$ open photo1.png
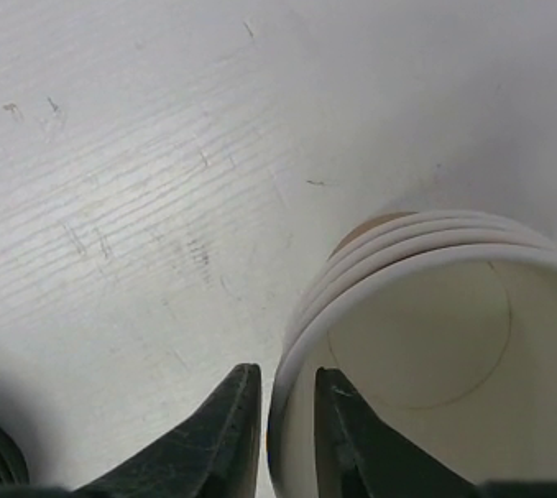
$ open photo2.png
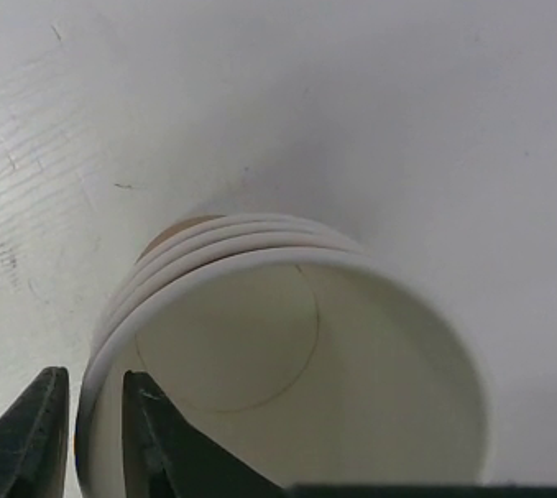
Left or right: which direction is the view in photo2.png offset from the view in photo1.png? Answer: right
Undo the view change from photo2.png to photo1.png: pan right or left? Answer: right
